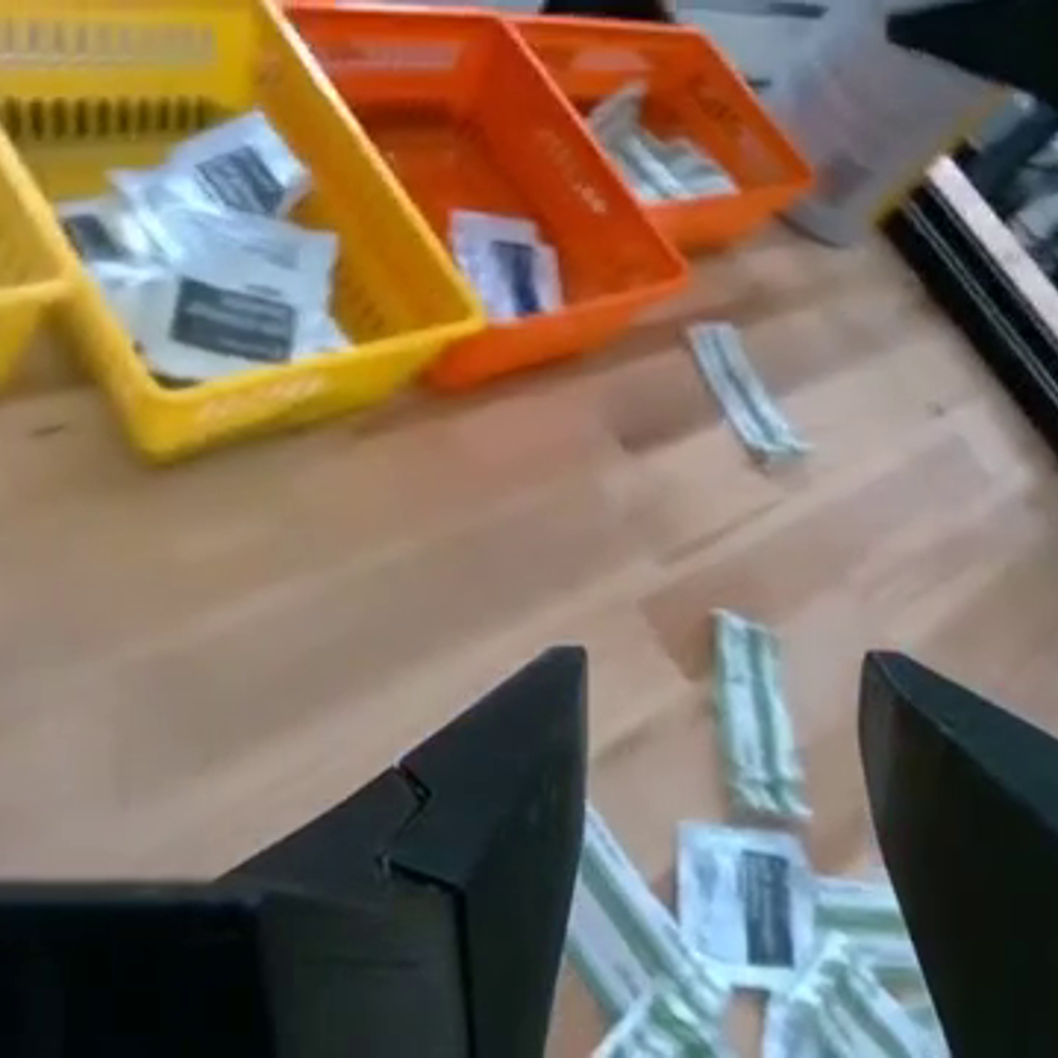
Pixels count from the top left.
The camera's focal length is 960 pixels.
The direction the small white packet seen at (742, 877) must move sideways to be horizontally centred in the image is left.
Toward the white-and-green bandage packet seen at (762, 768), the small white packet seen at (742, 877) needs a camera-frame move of 11 mm to the right, 30 mm up and 30 mm forward.
